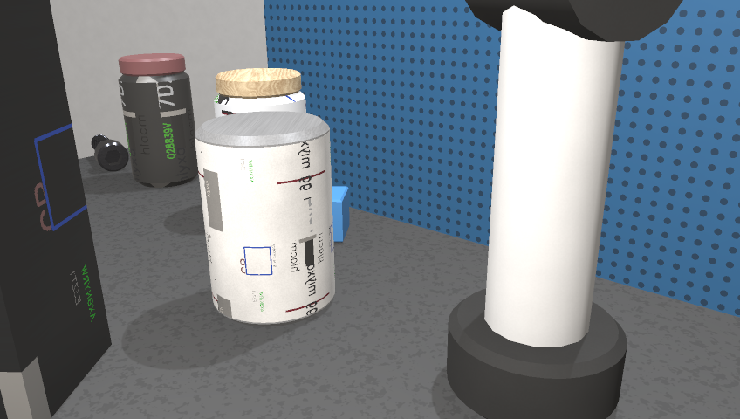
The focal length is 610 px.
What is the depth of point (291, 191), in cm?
32.0
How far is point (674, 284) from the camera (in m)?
0.594
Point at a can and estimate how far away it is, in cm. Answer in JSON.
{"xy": [268, 215], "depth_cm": 32.0}
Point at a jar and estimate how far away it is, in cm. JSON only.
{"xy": [159, 119], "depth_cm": 56.5}
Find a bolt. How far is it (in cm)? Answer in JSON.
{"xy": [109, 153], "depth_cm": 64.5}
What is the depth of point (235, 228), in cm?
32.4
